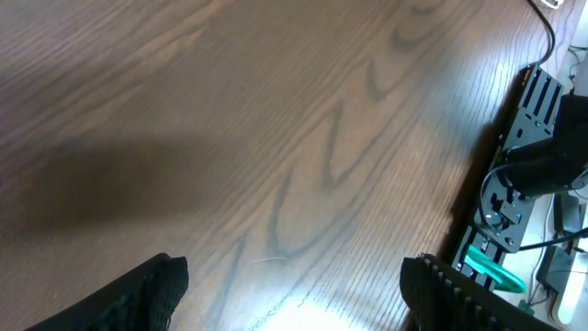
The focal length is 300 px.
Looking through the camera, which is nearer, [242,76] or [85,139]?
[85,139]

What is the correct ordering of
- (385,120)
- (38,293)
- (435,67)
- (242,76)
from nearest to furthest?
(38,293) < (242,76) < (385,120) < (435,67)

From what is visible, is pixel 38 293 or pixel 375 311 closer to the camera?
pixel 38 293

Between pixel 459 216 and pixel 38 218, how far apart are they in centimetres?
45.2

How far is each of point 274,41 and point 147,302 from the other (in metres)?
0.35

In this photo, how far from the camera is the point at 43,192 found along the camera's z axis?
268mm

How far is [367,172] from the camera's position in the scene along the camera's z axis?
358 mm

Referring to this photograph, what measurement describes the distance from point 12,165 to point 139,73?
0.14m

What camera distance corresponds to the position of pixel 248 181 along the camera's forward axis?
0.32 metres

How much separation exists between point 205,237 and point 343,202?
153 millimetres

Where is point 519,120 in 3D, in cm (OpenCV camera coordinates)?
(30.5, -6.1, 40.3)

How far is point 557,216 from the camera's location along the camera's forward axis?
58.66 inches

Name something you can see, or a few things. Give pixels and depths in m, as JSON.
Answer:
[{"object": "black equipment rail", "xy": [524, 138], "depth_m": 0.398}]

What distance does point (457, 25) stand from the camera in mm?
465

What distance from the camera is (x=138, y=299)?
0.249ft

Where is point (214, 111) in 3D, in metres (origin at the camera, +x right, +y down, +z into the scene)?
(-0.090, -0.060, 0.329)

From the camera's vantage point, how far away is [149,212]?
0.29 metres

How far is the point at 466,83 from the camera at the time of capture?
438mm
